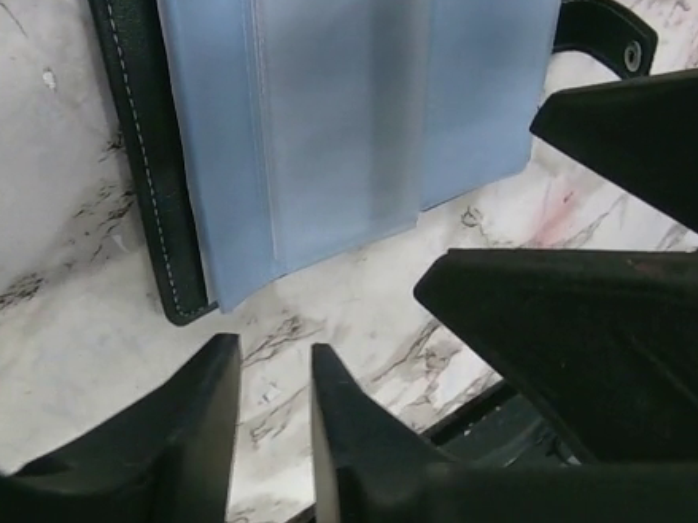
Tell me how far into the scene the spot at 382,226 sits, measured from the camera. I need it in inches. Maybe 8.3in.
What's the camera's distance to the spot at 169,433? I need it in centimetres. I'd say 8.5cm.
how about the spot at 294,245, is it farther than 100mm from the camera yes
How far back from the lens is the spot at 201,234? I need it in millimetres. Roughly 165mm from the viewpoint.
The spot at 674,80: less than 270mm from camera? yes
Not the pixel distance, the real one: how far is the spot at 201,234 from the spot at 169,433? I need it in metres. Around 0.087m, point to point.
